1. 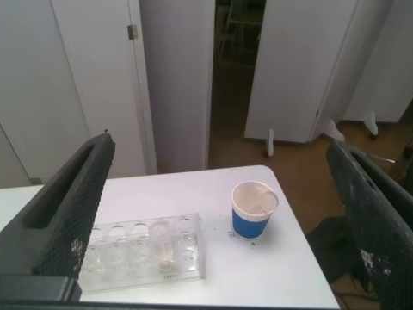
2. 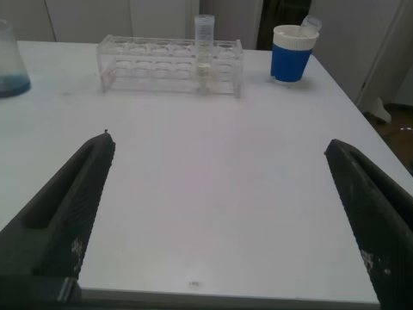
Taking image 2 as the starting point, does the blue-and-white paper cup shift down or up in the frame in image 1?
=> down
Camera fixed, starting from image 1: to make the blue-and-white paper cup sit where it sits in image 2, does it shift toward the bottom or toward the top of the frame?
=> toward the top
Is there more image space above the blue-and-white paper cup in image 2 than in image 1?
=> no
